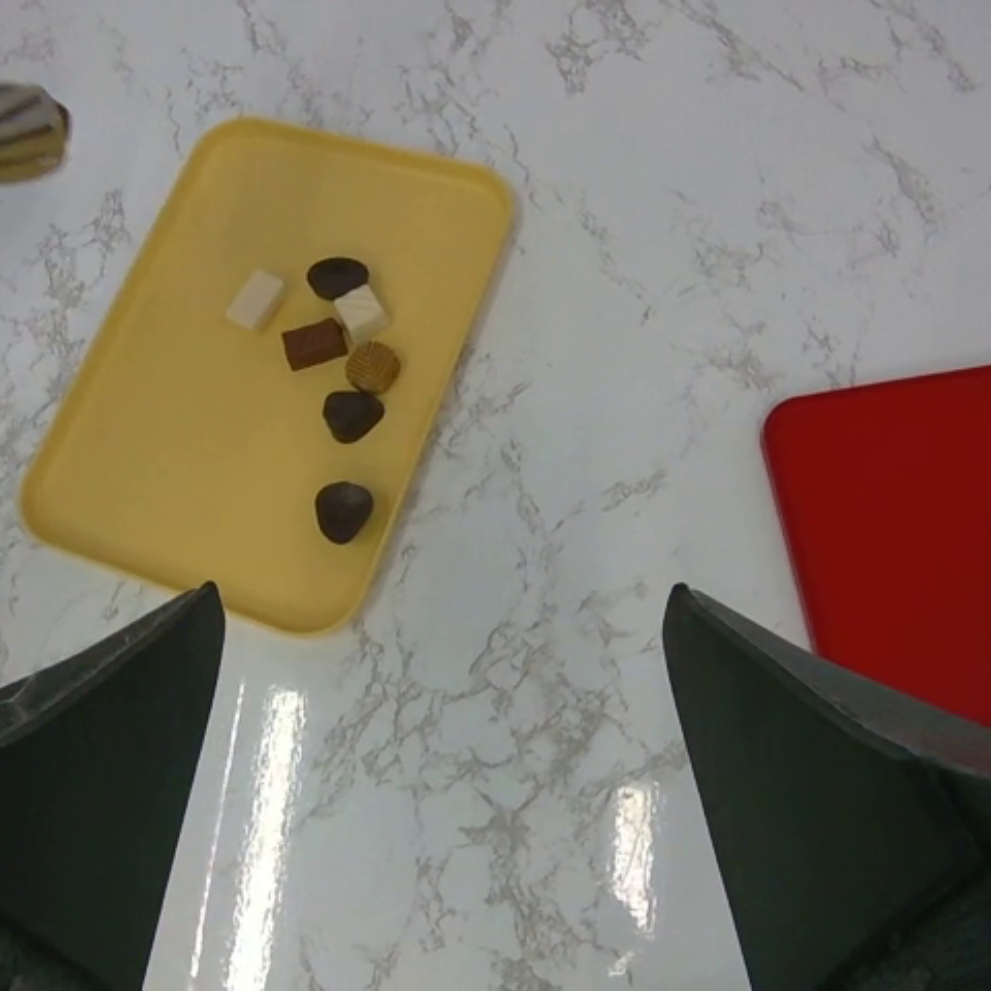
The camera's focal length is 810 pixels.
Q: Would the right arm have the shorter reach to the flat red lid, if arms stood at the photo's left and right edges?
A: yes
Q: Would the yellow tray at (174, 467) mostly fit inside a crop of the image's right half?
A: no
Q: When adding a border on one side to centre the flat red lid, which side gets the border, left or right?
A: right
